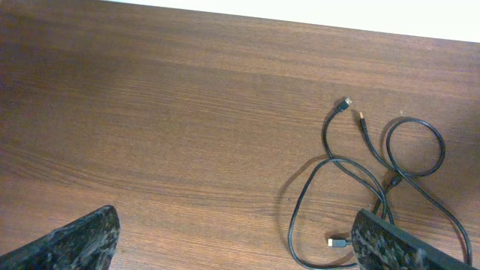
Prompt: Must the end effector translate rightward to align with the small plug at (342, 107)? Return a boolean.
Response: True

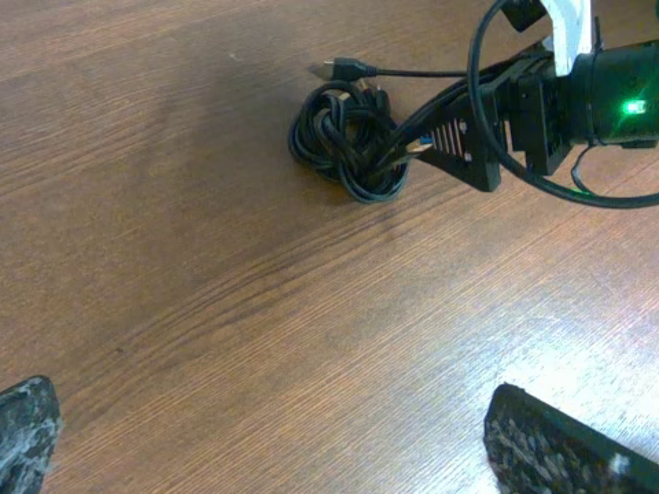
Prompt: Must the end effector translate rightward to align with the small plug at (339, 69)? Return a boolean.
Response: True

